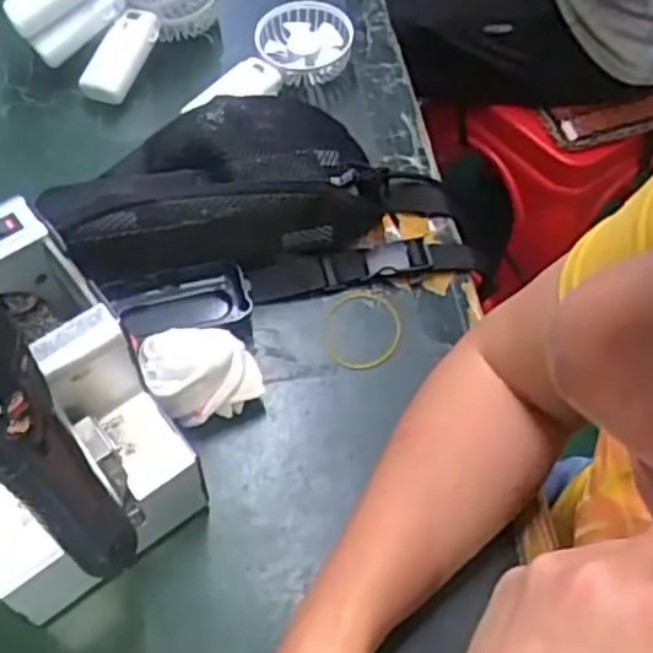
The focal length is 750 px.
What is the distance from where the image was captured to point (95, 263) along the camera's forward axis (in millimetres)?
529

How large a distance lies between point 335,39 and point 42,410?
51.5cm

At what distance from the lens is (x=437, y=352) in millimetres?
548

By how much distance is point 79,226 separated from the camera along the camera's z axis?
51.7 centimetres

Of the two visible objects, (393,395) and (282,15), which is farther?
(282,15)

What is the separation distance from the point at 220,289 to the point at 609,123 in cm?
60.0

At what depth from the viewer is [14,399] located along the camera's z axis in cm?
25.9

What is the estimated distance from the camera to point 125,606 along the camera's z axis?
451mm

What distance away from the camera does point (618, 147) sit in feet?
3.06

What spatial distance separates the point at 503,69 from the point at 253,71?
0.38m

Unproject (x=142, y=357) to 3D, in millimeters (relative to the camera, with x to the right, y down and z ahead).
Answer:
(-121, 21, 488)

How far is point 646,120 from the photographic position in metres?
0.93

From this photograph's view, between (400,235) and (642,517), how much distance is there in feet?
1.04

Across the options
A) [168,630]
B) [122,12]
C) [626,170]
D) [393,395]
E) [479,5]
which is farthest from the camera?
[626,170]

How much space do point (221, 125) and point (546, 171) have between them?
502 millimetres

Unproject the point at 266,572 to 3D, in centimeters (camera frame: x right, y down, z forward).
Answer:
(-3.8, 15.2, 47.2)

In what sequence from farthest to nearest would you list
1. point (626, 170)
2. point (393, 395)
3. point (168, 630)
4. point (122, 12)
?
point (626, 170), point (122, 12), point (393, 395), point (168, 630)

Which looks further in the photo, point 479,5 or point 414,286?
point 479,5

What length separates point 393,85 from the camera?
0.69 metres

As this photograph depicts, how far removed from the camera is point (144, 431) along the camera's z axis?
43.5 centimetres

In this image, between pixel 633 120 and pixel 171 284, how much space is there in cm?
65.1

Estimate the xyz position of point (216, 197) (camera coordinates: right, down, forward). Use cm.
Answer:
(-7.7, -9.1, 51.7)

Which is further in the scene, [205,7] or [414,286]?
[205,7]
